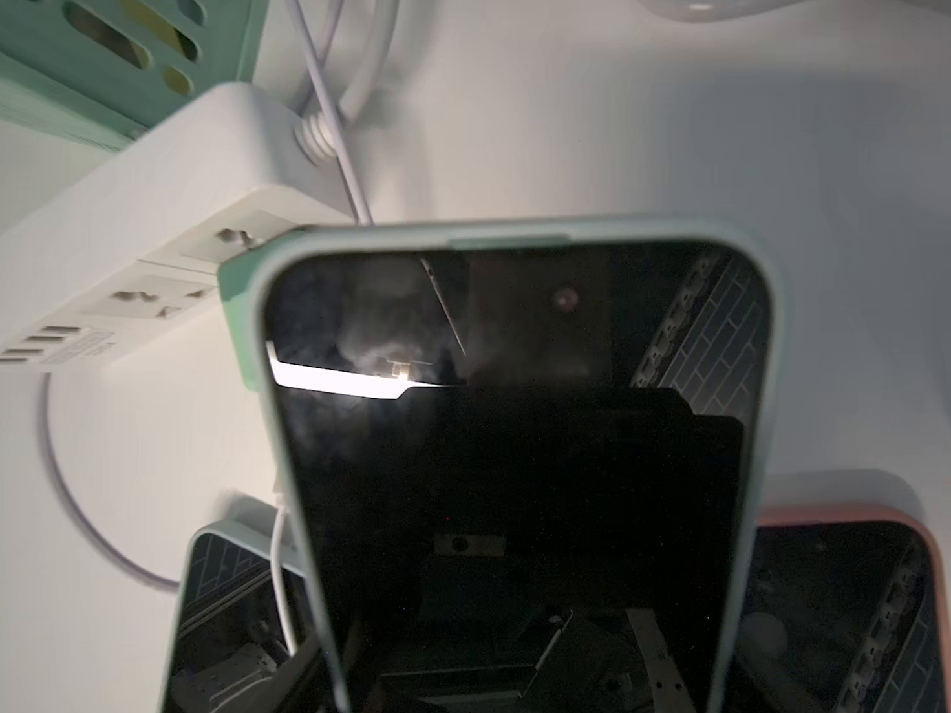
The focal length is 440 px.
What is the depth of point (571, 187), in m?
0.153
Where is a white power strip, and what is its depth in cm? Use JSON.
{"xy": [96, 276], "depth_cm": 14.5}
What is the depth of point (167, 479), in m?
0.201
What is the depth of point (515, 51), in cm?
15.6
